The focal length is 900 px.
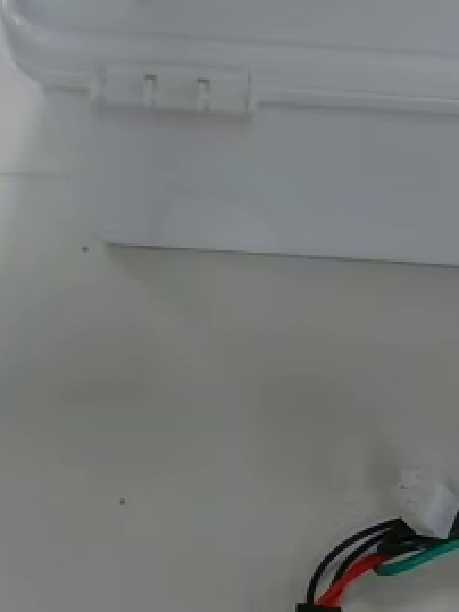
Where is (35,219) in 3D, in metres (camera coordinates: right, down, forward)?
(-0.077, -0.033, 0.378)

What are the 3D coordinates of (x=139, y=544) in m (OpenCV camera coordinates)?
(-0.030, 0.079, 0.291)

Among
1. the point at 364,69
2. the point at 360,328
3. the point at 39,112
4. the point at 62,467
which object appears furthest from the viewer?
the point at 39,112

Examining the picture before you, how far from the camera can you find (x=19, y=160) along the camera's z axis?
0.398 m

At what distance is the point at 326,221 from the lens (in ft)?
1.096

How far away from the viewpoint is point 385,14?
0.258 metres

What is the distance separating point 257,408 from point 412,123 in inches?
4.29

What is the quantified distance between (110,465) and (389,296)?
124 millimetres

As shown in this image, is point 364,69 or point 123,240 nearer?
point 364,69

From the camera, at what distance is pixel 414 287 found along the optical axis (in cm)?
34.7

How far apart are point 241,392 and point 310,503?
0.164ft

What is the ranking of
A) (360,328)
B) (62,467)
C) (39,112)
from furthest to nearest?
(39,112) → (360,328) → (62,467)

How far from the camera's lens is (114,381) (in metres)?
0.330

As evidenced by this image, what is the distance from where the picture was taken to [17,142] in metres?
0.405

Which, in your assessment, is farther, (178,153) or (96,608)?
(178,153)

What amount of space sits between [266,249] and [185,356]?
0.175ft

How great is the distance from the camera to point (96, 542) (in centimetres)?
29.3

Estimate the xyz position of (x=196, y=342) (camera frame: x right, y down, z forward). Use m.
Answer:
(-0.012, 0.014, 0.338)

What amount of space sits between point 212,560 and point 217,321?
0.095 meters

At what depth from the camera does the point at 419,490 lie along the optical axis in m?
0.264

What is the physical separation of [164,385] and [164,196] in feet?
0.220

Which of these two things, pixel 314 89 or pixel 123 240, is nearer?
pixel 314 89

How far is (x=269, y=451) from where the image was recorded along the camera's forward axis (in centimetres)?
30.9
